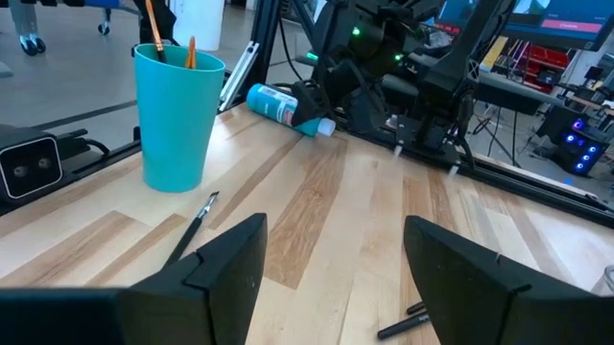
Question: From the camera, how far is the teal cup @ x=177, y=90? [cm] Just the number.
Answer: 25.9

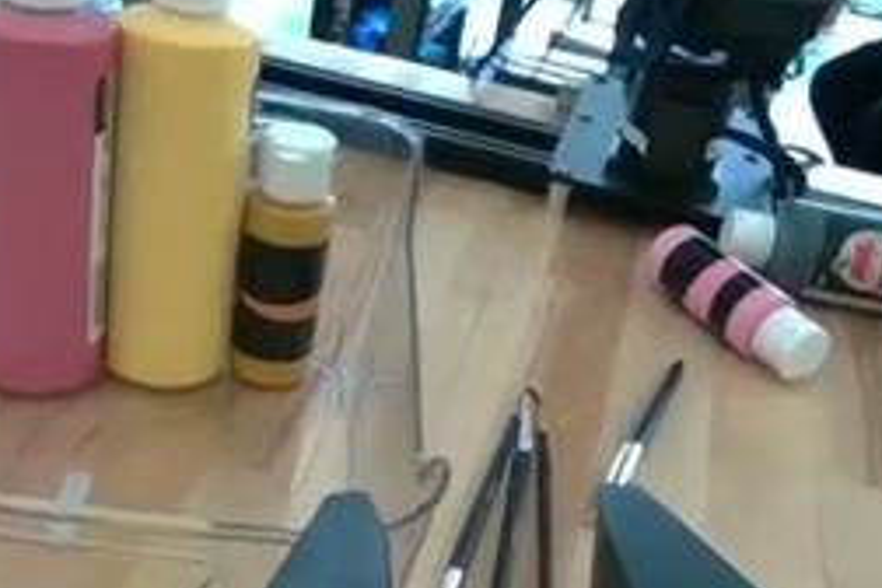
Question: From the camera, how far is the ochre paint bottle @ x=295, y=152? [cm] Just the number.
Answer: 40.7

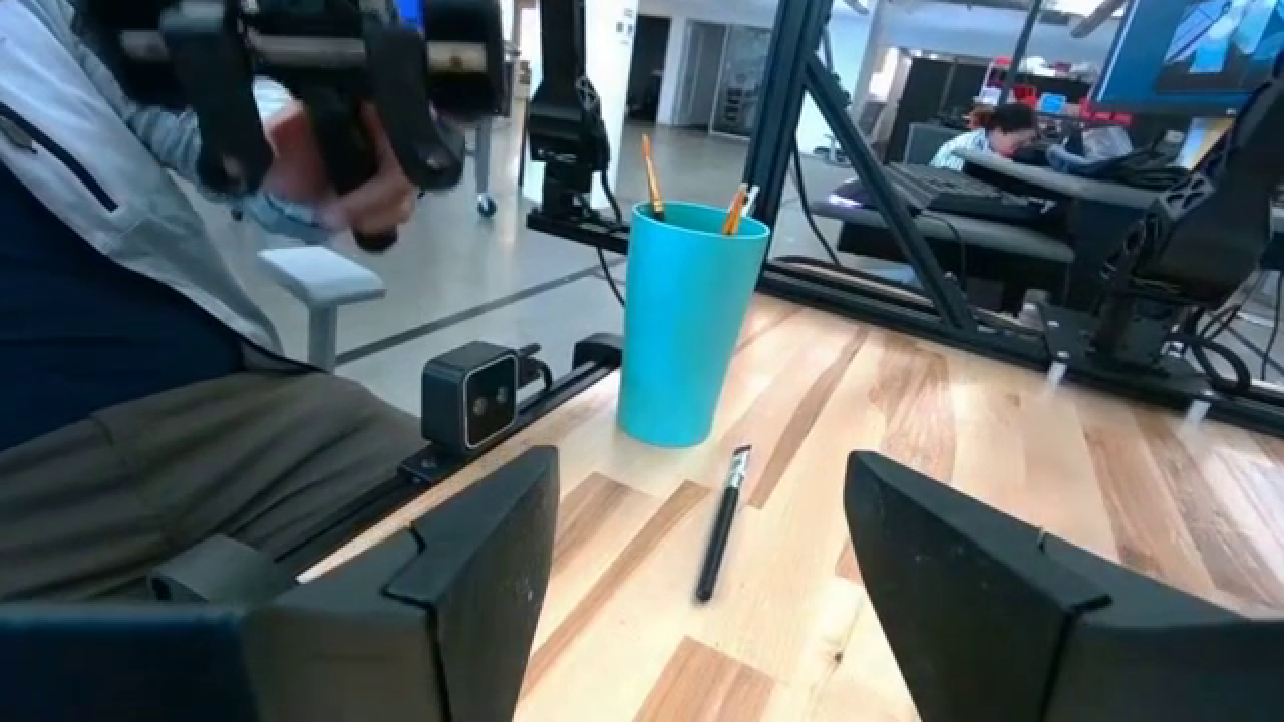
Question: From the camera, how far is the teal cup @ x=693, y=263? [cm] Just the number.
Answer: 33.2

